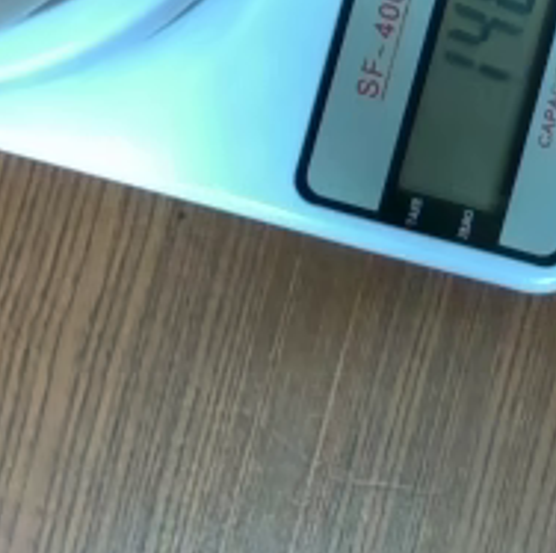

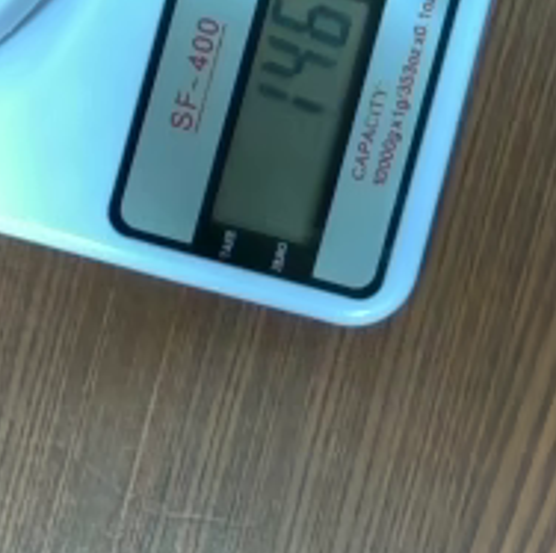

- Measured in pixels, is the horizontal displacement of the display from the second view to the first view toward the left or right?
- right
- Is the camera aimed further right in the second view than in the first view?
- yes
